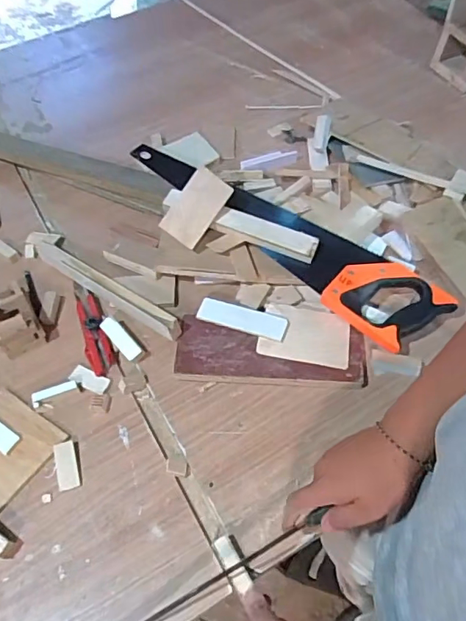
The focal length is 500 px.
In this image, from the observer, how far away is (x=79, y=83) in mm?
1078

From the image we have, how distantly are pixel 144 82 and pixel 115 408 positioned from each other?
2.509ft

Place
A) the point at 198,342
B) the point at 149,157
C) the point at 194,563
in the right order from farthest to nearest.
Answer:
the point at 149,157
the point at 198,342
the point at 194,563

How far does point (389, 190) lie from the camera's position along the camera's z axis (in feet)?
2.714

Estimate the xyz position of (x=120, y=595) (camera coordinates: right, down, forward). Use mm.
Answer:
(-116, 294, 515)

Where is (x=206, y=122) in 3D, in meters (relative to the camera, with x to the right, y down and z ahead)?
(-0.052, -0.362, 0.968)

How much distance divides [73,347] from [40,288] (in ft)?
0.415

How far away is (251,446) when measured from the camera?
59.8cm

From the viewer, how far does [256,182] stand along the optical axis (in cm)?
84.6

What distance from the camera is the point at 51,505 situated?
572mm

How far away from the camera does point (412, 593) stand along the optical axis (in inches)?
16.00

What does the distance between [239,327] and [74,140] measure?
1.742ft

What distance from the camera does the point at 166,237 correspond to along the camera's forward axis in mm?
716

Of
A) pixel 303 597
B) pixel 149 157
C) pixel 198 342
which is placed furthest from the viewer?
pixel 303 597

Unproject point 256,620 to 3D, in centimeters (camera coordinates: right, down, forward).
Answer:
(2.2, 28.5, 46.0)

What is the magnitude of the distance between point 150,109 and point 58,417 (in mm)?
666

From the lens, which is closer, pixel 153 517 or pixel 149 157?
pixel 153 517

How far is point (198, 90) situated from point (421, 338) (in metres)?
0.700

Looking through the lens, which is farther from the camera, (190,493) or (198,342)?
(198,342)

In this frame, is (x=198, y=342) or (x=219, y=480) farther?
(x=198, y=342)

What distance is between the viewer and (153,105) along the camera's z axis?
1.024m

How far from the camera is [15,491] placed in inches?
22.99

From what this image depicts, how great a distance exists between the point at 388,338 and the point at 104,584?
43.2cm
